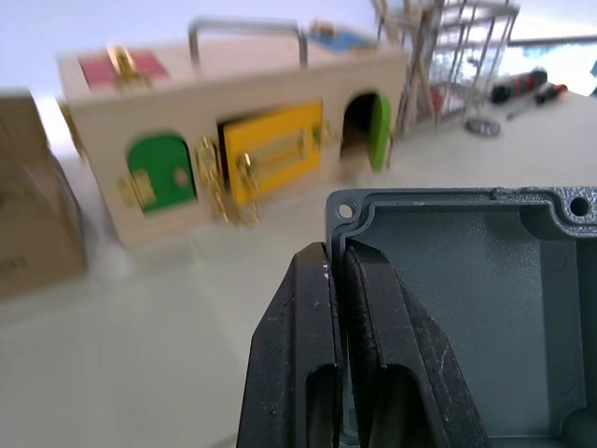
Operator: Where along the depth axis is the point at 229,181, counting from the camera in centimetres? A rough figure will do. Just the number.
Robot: 31
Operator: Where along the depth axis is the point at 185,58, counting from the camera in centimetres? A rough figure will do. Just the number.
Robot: 31
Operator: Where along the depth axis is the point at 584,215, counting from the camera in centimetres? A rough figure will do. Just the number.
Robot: 9
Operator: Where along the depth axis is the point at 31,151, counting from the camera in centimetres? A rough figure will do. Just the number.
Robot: 29
